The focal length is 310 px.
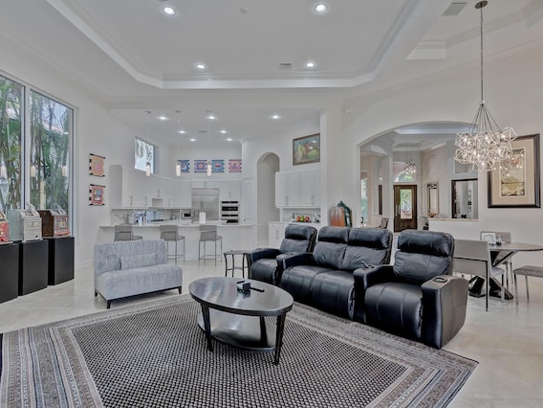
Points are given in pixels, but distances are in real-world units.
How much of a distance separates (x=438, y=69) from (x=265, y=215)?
21.0 ft

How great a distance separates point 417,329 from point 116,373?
2580mm

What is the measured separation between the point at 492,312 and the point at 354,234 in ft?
6.14

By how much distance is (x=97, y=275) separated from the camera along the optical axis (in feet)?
14.0

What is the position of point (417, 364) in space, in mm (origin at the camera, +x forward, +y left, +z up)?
(2509, -1194, -1310)

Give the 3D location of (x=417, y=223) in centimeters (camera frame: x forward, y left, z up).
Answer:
(1281, -610, -82)

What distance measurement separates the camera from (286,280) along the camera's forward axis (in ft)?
13.4

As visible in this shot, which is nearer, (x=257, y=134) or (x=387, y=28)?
(x=387, y=28)

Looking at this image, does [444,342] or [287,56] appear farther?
[287,56]

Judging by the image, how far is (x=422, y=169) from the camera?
1262 centimetres

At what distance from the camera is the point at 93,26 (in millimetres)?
4564

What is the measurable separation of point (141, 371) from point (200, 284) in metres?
1.00

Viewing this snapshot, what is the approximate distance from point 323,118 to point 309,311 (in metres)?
4.76

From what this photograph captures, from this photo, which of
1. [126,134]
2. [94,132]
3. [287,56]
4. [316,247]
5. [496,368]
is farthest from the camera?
[126,134]

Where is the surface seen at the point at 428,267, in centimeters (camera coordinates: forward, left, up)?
(325, -167, -67)

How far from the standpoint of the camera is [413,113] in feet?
20.4

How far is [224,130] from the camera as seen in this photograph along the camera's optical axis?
9.21 meters

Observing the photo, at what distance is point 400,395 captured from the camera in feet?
6.91

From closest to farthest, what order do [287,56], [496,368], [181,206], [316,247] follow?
[496,368]
[316,247]
[287,56]
[181,206]

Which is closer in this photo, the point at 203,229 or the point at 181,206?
the point at 203,229

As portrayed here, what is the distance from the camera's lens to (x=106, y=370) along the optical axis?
2.45 meters

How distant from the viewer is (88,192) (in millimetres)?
6664

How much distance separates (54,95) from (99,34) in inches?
70.4
